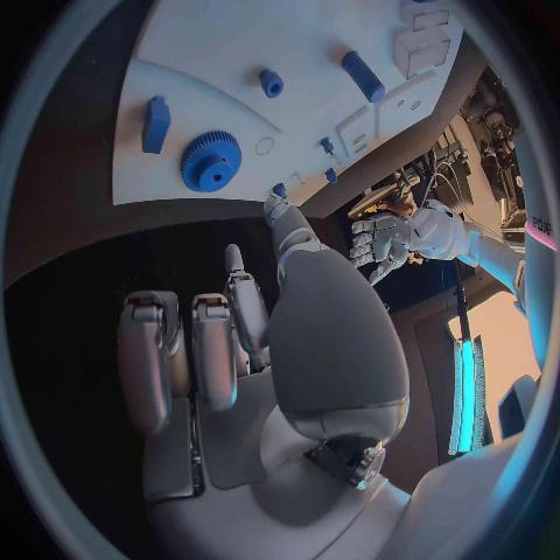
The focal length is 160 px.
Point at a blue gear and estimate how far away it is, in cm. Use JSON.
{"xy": [210, 160], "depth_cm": 11.7}
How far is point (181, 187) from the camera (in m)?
0.142
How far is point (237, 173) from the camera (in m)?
0.176
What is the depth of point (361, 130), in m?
0.175
